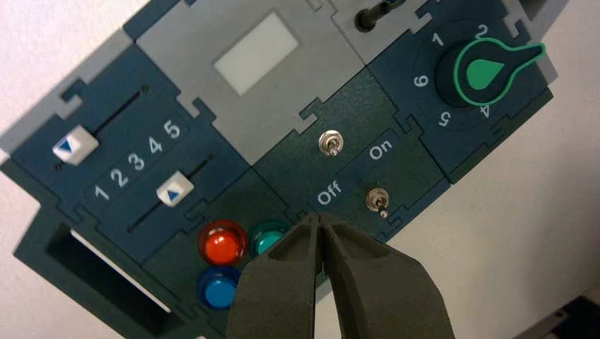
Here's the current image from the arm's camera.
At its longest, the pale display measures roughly 49 millimeters.
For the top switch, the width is 16 millimeters.
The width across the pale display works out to 26 millimeters.
